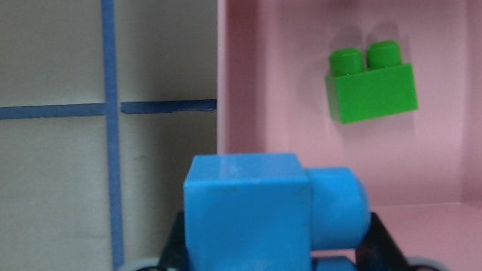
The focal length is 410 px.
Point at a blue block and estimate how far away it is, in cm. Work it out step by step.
Location: (245, 199)
Endpoints: (185, 222), (310, 222)
Size in the image = 310 - 185 = 125 px
Real size ≈ 3.7 cm
Distance = focal length × real size / size in the image = 410 × 3.7 / 125 = 12.1 cm
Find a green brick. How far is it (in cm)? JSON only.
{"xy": [380, 91], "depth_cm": 32.1}
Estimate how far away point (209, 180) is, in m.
0.121
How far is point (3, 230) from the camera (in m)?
0.341
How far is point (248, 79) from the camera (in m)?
0.345
